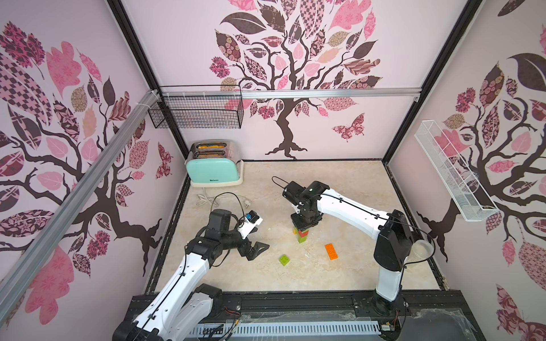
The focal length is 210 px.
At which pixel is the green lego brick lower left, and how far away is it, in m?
(284, 260), 0.853 m
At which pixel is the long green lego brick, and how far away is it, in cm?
(302, 240), 90.4 cm
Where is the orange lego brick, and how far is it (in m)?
(332, 253), 0.878 m
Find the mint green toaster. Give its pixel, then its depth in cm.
(215, 160), 101.0 cm
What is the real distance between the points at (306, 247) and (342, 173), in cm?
50.3
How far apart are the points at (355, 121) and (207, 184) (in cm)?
85.9
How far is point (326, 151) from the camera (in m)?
1.238
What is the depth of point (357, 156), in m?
1.258
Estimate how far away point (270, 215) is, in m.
1.011
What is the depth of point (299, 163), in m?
1.228
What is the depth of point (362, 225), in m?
0.517
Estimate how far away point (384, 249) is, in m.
0.477
